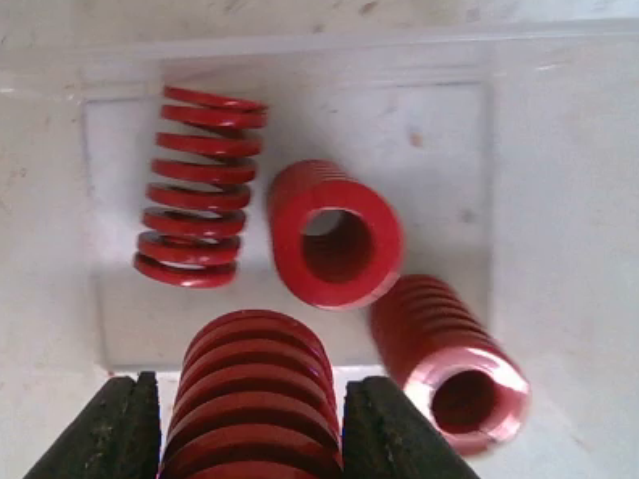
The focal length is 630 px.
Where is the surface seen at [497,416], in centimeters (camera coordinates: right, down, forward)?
(4.2, 4.2, 15.8)

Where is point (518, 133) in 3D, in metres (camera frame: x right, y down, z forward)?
(0.059, -0.032, 0.192)

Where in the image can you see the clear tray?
(565, 200)

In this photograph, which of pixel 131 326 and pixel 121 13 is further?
pixel 131 326

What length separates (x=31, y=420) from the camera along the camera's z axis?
205 millimetres

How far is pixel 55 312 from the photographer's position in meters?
0.196

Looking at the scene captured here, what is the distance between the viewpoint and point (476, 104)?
18.9cm

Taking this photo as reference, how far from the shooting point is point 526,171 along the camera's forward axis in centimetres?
19.5

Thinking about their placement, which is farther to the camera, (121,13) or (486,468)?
(486,468)

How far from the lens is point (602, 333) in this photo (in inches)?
8.28

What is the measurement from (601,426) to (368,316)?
0.085 metres

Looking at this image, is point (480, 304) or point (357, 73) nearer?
point (357, 73)

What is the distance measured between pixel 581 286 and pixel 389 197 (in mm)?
67

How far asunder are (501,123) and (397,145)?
31mm

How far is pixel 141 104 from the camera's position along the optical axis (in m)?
0.181

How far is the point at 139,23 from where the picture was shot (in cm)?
17.6

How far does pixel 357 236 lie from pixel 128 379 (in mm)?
81

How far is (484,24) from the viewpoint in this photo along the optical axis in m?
0.184
